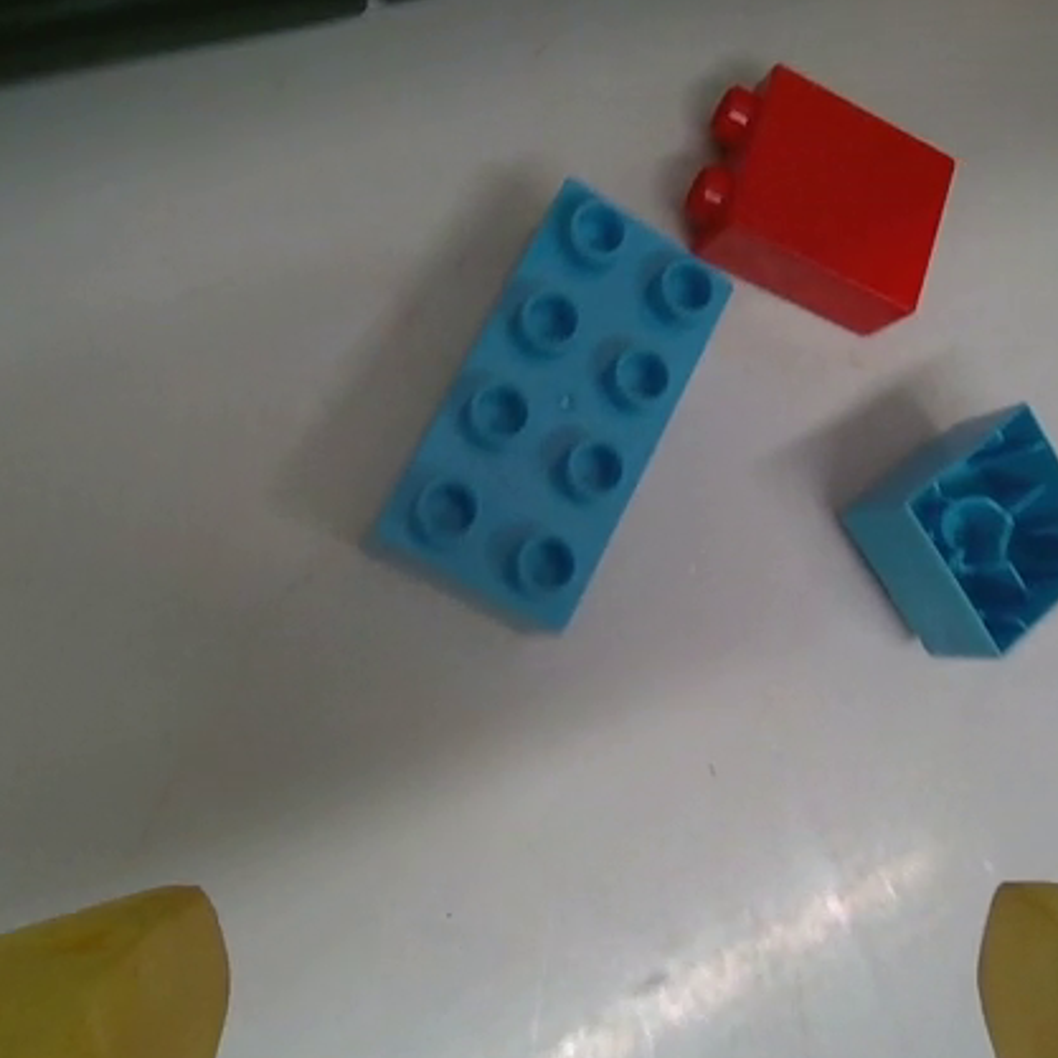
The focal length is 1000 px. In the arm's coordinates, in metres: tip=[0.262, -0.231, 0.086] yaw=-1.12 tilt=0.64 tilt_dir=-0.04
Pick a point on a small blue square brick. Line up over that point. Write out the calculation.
Small blue square brick: at (980, 531)
Going straight down, the gripper lands at: (458, 832)
Offset right in the picture ≈ 0.092 m
Offset up in the picture ≈ 0.049 m
Picture right, in the arm's axes = (cos(yaw), sin(yaw)) = (cos(-1.12), sin(-1.12)) = (0.436, -0.900)
Picture up, in the arm's axes = (-sin(yaw), cos(yaw)) = (0.900, 0.436)
Move = offset right × picture right + offset up × picture up = 0.092 × (0.436, -0.900) + 0.049 × (0.900, 0.436) = (0.084, -0.061) m
Goal = tip + move = (0.262, -0.231) + (0.084, -0.061) = (0.346, -0.292) m
Distance to move = √(0.084² + (-0.061)²) = 0.104 m
Already lined up (within 0.02 m)? 0.104 ≥ 0.02, so no
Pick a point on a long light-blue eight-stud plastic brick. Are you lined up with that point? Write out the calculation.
Long light-blue eight-stud plastic brick: at (551, 404)
Going straight down, the gripper lands at: (458, 832)
Offset right in the picture ≈ 0.010 m
Offset up in the picture ≈ 0.064 m
Picture right, in the arm's axes = (cos(yaw), sin(yaw)) = (cos(-1.12), sin(-1.12)) = (0.436, -0.900)
Picture up, in the arm's axes = (-sin(yaw), cos(yaw)) = (0.900, 0.436)
Move = offset right × picture right + offset up × picture up = 0.010 × (0.436, -0.900) + 0.064 × (0.900, 0.436) = (0.062, 0.019) m
Goal = tip + move = (0.262, -0.231) + (0.062, 0.019) = (0.324, -0.212) m
Distance to move = √(0.062² + 0.019²) = 0.065 m
Lined up (within 0.02 m)? 0.065 ≥ 0.02, so no
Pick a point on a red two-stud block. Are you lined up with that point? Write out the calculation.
Red two-stud block: at (828, 196)
Going straight down, the gripper lands at: (458, 832)
Offset right in the picture ≈ 0.059 m
Offset up in the picture ≈ 0.105 m
Picture right, in the arm's axes = (cos(yaw), sin(yaw)) = (cos(-1.12), sin(-1.12)) = (0.436, -0.900)
Picture up, in the arm's axes = (-sin(yaw), cos(yaw)) = (0.900, 0.436)
Move = offset right × picture right + offset up × picture up = 0.059 × (0.436, -0.900) + 0.105 × (0.900, 0.436) = (0.120, -0.007) m
Goal = tip + move = (0.262, -0.231) + (0.120, -0.007) = (0.382, -0.238) m
Distance to move = √(0.120² + (-0.007)²) = 0.120 m
Lined up (within 0.02 m)? 0.120 ≥ 0.02, so no
